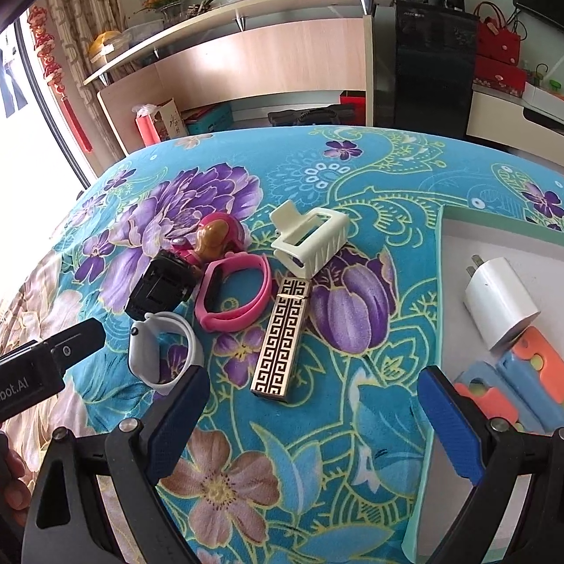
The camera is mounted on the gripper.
the pink wristband at pixel column 230, row 321 to the gold patterned bar at pixel column 277, row 359 straight line ... 41 mm
closest between the pink wristband and the white charger plug ... the white charger plug
required jaw opening for the gold patterned bar ... 21 mm
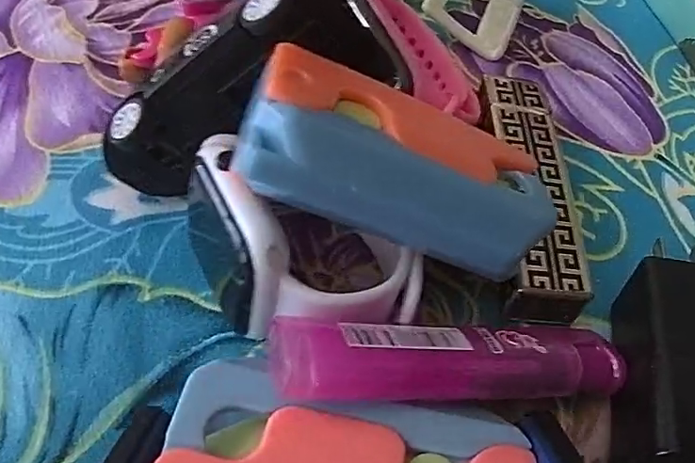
the purple tube at pixel column 319, row 359 to the smartwatch at pixel column 241, row 245 straight line ... 29 mm
closest between the black toy car and the purple tube ... the purple tube
required jaw opening for the purple tube ... 14 mm
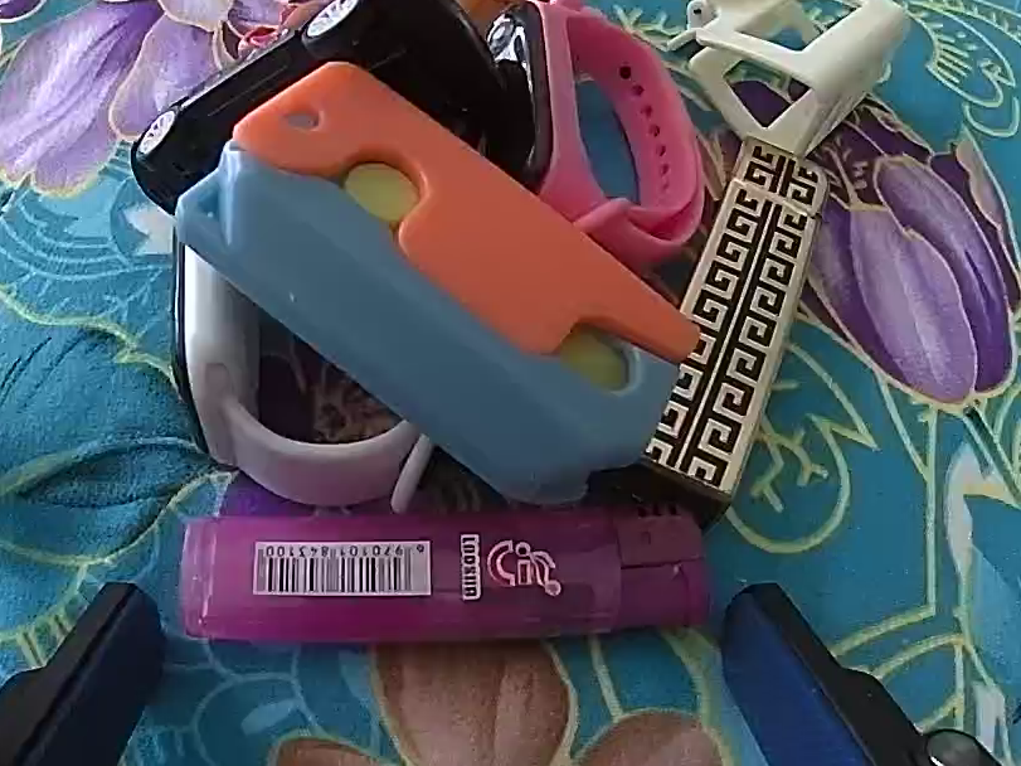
required jaw opening for the purple highlighter ... 19 mm
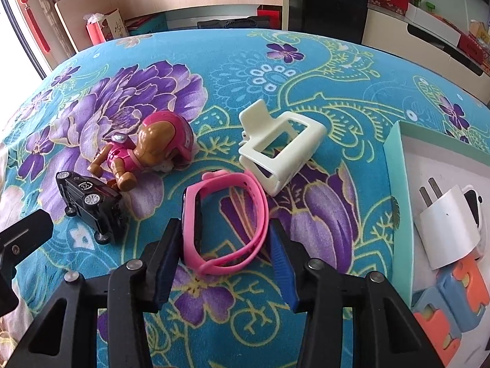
required jaw opening for the pink wristband watch ... 48 mm
